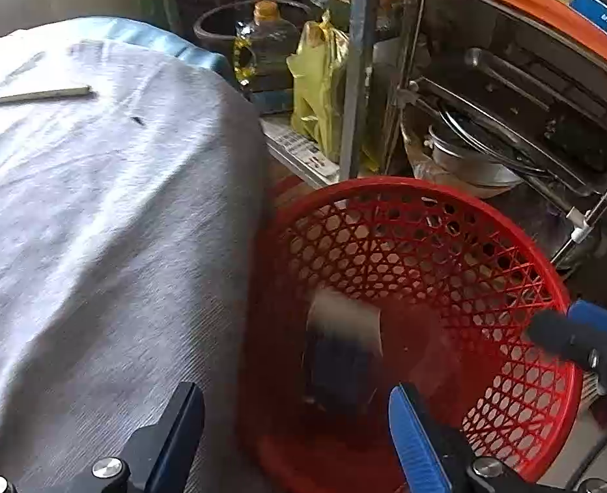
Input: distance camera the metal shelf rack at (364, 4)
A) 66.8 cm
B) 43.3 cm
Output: B) 43.3 cm
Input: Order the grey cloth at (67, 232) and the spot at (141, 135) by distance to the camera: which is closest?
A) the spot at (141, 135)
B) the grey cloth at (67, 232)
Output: B) the grey cloth at (67, 232)
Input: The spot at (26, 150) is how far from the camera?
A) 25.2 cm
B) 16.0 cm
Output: A) 25.2 cm
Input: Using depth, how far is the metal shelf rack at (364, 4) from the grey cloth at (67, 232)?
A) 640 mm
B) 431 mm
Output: B) 431 mm
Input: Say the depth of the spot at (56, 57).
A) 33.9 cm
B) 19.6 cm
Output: A) 33.9 cm
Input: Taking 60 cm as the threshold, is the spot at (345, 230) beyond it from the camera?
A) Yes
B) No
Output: B) No
